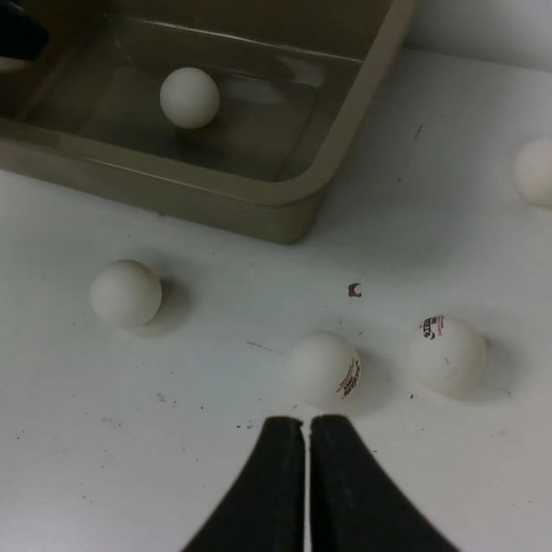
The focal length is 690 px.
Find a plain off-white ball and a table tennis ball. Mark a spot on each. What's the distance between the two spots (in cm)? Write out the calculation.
Plain off-white ball: pixel (547, 169), depth ≈ 39.5 cm
Table tennis ball: pixel (190, 93), depth ≈ 45.6 cm
Difference in the image plane ≈ 21.9 cm
Depth difference = 45.6 - 39.5 = 6.1 cm
Distance = √(difference in the image plane² + depth difference²) = √(21.9² + 6.1²) = 22.7 cm
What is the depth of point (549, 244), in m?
0.41
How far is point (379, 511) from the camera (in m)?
0.08
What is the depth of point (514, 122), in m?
0.46
